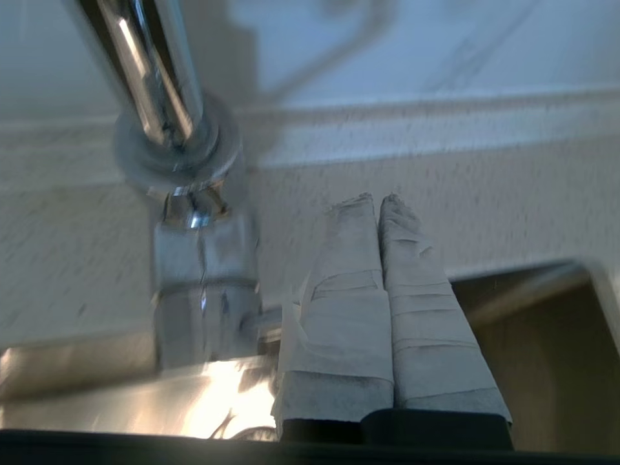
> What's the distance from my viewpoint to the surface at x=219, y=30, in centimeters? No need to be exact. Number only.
20
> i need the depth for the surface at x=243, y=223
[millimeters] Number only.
184
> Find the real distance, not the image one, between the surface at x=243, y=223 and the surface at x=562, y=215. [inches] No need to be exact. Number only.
10
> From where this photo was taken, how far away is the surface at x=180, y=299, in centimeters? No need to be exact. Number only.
18
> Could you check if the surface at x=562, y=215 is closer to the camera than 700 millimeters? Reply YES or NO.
YES.
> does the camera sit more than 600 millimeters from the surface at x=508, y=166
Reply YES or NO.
NO.
